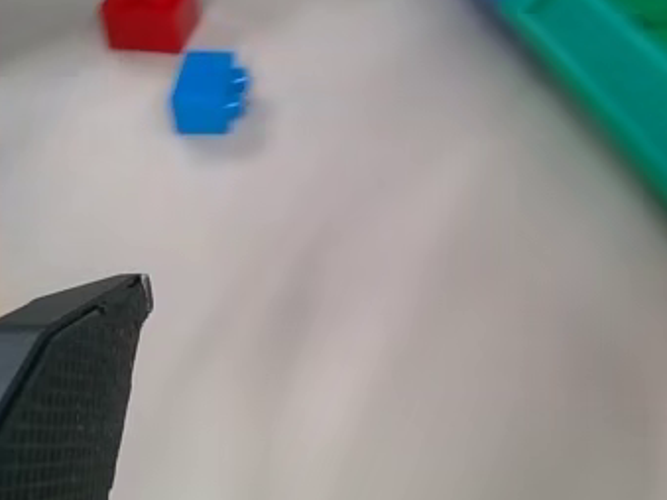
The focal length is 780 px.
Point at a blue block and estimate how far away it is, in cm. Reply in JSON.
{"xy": [209, 91], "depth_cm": 26.5}
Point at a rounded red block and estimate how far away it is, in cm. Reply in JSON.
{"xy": [148, 12], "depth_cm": 29.4}
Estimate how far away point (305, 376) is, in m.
0.209
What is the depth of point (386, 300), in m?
0.227
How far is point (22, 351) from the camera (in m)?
0.071
